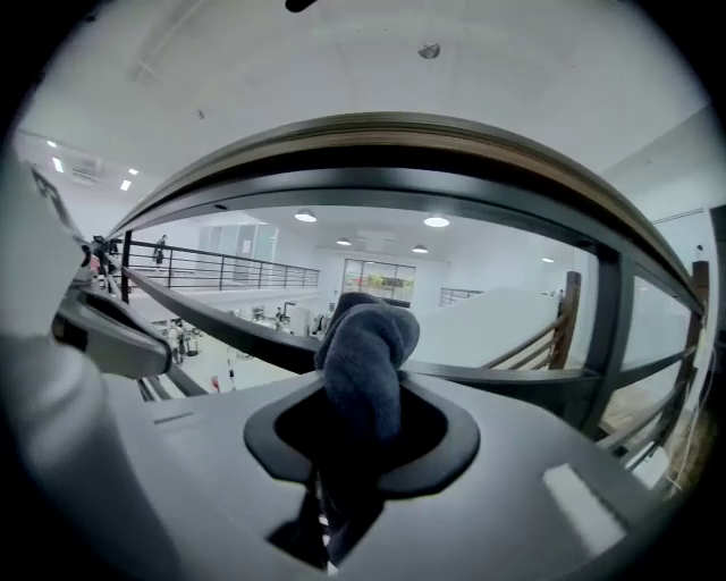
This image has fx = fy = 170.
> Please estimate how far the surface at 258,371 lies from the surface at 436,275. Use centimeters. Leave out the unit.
740.1
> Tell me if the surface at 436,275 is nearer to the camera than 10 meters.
yep
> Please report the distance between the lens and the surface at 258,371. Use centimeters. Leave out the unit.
200.2
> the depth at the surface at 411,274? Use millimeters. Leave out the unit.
7837
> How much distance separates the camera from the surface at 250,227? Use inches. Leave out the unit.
217.3
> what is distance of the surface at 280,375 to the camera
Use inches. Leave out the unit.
75.6
